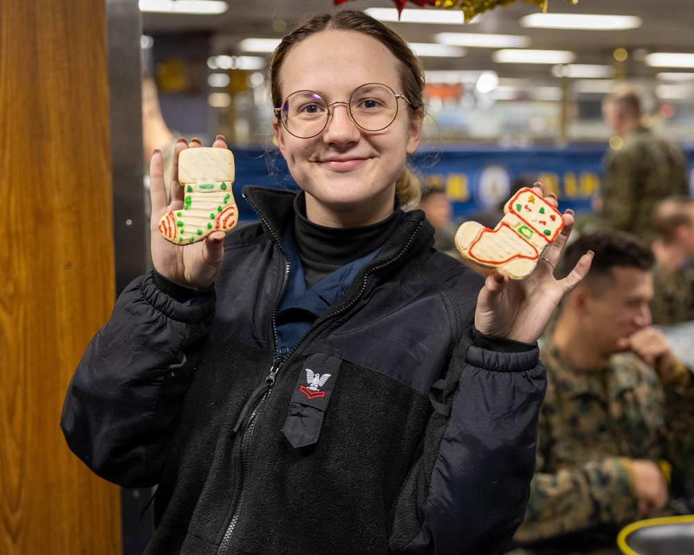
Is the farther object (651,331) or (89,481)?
(651,331)

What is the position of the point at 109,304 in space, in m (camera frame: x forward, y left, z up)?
(1.63, 0.54, -0.06)

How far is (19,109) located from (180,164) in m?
0.52

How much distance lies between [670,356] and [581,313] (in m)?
0.32

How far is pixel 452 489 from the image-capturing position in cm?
105

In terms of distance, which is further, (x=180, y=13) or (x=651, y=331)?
(x=180, y=13)

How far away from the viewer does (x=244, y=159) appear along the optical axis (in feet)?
19.9

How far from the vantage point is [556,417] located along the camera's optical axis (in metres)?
2.22

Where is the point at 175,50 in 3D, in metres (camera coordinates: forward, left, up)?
(8.94, 2.14, 2.85)

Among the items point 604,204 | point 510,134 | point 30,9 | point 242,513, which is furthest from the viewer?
point 510,134

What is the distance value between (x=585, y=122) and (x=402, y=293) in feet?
41.3

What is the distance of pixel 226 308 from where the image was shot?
52.2 inches

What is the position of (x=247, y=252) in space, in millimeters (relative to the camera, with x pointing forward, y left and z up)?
(1418, 198, 49)

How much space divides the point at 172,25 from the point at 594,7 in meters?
4.78

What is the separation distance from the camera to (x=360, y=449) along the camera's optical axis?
1.13m

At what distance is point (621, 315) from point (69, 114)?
1.75 metres

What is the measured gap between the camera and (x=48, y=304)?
1.57 m

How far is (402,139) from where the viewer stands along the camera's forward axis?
126cm

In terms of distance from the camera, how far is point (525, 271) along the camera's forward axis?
1062 mm

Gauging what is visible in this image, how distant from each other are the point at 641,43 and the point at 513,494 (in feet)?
34.0

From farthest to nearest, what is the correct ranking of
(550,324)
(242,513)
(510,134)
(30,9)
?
(510,134) → (550,324) → (30,9) → (242,513)

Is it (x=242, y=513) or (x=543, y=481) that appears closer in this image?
(x=242, y=513)

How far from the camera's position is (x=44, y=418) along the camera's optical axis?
5.16ft
